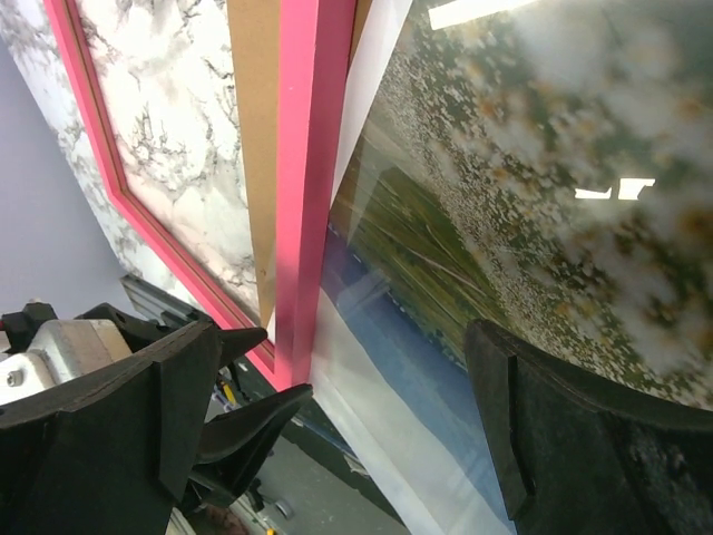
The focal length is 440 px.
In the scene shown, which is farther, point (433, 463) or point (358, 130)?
point (433, 463)

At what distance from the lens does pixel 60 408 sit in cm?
7.4

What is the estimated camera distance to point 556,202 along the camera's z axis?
14.5 cm

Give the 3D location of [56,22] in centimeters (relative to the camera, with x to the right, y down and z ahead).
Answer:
(-26.3, -21.4, 37.5)

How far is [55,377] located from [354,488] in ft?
1.15

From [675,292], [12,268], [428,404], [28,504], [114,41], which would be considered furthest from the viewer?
[12,268]

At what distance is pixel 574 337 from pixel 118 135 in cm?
45.7

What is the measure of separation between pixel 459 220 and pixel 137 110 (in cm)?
32.8

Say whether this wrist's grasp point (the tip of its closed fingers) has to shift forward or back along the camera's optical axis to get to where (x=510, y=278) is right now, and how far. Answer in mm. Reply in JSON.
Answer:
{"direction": "forward", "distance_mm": 23}

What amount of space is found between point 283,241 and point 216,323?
261 millimetres

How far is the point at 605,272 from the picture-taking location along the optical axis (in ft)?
0.47

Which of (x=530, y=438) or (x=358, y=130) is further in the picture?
(x=358, y=130)

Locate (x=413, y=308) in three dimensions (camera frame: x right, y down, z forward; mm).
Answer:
(28, 19, 223)

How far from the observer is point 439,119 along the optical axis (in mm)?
163

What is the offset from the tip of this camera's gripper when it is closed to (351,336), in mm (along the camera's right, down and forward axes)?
(1, 23, 131)

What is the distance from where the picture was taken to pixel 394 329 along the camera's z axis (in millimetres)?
243

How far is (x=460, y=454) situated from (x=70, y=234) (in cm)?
73.1

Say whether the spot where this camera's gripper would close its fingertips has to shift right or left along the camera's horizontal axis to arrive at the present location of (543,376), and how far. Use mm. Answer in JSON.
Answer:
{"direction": "right", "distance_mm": 44}

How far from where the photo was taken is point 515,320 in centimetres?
17.9

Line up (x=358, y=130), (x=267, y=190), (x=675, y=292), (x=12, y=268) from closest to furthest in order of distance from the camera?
(x=675, y=292)
(x=358, y=130)
(x=267, y=190)
(x=12, y=268)

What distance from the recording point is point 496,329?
126mm

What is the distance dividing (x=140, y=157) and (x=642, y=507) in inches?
18.28

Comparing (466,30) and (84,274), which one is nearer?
(466,30)

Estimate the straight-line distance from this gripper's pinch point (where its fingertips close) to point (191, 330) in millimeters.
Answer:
48

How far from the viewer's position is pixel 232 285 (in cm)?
41.2

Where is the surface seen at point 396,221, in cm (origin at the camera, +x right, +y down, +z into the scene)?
(1.7, -2.3, 20.3)

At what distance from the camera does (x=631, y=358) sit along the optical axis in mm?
151
